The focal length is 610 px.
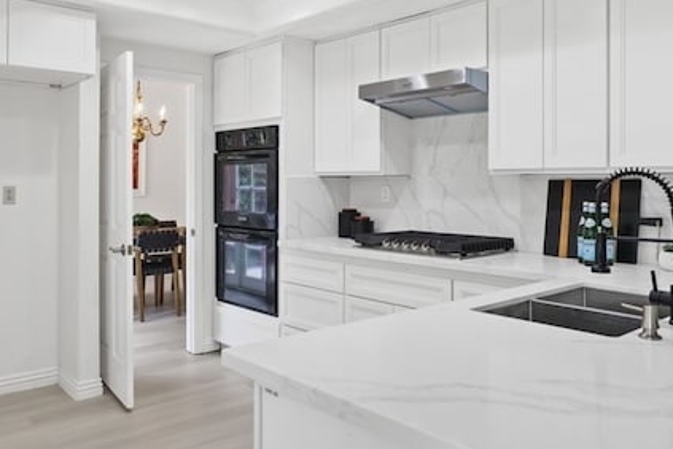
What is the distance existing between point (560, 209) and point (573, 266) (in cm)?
44

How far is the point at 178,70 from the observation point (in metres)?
4.18

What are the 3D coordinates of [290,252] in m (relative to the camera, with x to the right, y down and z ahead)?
(-0.29, 0.17, 3.85)

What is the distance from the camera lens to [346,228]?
4110 millimetres

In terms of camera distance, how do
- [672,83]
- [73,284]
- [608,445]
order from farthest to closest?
[73,284], [672,83], [608,445]

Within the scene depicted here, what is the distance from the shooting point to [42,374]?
373 centimetres

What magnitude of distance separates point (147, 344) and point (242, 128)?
1.81 metres

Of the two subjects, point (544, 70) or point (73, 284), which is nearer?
point (544, 70)

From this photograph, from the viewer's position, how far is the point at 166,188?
7.45 meters

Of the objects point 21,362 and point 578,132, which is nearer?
point 578,132

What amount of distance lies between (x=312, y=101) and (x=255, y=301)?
54.7 inches

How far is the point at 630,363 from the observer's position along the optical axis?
125 cm

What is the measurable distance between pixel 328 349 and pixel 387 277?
191 cm

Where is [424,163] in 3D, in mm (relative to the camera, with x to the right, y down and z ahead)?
(538, -382, 3774)

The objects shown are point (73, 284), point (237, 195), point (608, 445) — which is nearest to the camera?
point (608, 445)

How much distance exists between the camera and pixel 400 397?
1.06 meters

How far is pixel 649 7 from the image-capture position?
247 centimetres

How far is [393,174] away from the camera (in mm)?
3737

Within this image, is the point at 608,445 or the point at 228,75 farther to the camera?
the point at 228,75

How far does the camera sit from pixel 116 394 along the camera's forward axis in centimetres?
345

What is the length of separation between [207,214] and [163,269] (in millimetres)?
1634

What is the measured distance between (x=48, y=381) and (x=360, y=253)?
209cm

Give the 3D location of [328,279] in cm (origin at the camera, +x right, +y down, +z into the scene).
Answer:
(-5, 32, 359)
